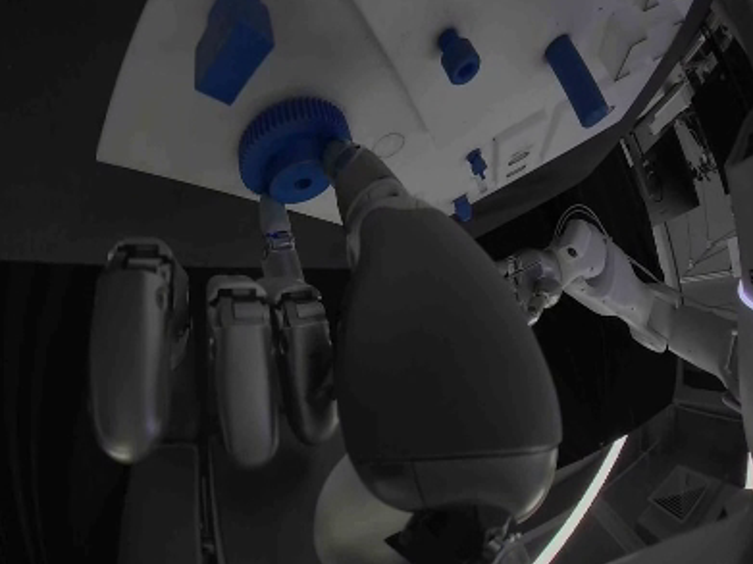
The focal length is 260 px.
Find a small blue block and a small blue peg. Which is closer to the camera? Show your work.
Small blue block: pixel (233, 39), depth ≈ 5.2 cm
Small blue peg: pixel (455, 52), depth ≈ 7.7 cm
Depths: 5.2 < 7.7
Closer to the camera: small blue block
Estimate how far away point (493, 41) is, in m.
0.09
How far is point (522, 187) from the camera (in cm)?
37.5
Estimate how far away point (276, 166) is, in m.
0.12
